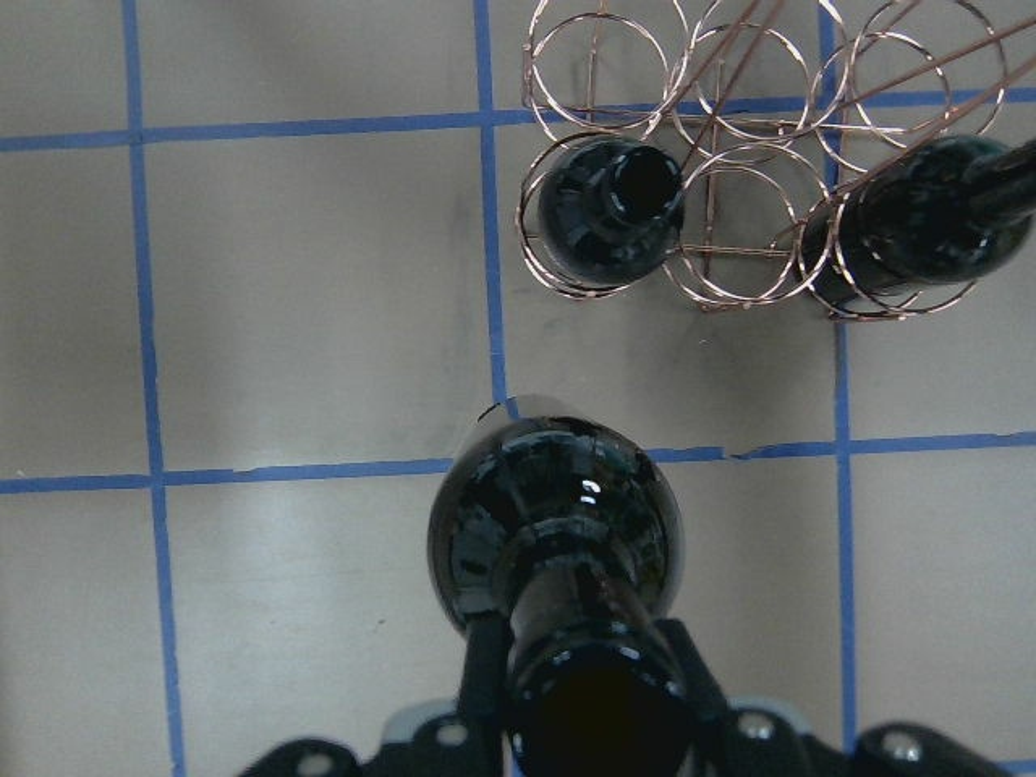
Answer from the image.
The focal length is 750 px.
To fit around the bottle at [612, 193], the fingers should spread 6.7 cm.
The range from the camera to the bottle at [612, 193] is 26.8 cm.
